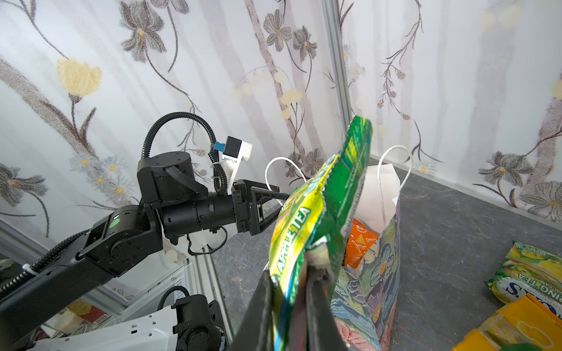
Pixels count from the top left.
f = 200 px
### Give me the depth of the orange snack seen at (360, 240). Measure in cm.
Approximately 44.5 centimetres

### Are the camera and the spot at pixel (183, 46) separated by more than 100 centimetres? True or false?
False

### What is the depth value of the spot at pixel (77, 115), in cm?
Approximately 45.8 centimetres

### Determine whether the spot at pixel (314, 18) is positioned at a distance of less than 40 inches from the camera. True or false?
True

